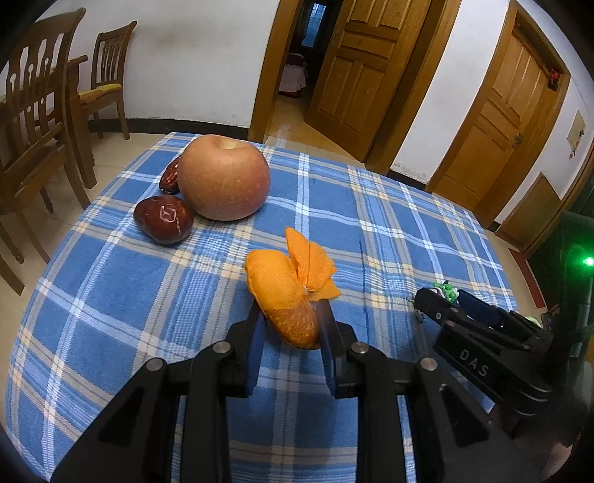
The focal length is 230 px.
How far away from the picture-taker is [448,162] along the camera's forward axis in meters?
1.32

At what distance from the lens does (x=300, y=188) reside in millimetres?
238

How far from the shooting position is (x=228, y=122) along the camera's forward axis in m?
1.30

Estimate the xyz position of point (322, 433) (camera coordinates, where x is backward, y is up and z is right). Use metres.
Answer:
(-0.097, -0.107, 0.016)

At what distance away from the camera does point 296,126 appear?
190.4cm

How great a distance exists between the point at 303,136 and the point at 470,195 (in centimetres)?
169.5

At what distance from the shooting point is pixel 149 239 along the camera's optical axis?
0.15m

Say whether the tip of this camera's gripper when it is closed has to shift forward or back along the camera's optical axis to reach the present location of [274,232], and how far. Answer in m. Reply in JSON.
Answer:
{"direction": "forward", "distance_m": 0.058}

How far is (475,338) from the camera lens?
0.284 feet

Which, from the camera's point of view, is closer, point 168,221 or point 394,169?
point 168,221

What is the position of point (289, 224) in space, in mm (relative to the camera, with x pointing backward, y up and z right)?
(-199, 19, -4)

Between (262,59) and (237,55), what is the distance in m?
0.16

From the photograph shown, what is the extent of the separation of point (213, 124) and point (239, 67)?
0.44 metres

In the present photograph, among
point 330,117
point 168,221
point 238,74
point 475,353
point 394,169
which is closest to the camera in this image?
point 475,353

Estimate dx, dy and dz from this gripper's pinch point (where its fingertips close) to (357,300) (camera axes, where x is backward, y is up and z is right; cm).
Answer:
(-3.3, -0.6, 4.7)

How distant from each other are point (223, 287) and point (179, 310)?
3.4 centimetres

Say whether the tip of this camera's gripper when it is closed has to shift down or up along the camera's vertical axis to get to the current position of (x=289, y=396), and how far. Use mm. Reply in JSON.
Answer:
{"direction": "down", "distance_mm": 51}

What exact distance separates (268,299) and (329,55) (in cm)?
220.0

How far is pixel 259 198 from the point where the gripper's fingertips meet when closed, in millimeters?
89

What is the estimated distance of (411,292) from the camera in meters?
0.18

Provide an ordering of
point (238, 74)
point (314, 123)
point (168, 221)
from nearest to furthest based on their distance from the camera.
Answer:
point (168, 221), point (238, 74), point (314, 123)

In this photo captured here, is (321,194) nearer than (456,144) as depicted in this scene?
Yes

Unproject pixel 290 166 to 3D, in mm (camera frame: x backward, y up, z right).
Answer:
(-265, 96, -5)

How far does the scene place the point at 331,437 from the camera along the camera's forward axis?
96 millimetres

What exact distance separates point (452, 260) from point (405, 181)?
4.952 feet

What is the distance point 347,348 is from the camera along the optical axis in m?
0.08

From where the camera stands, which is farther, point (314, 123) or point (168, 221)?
point (314, 123)
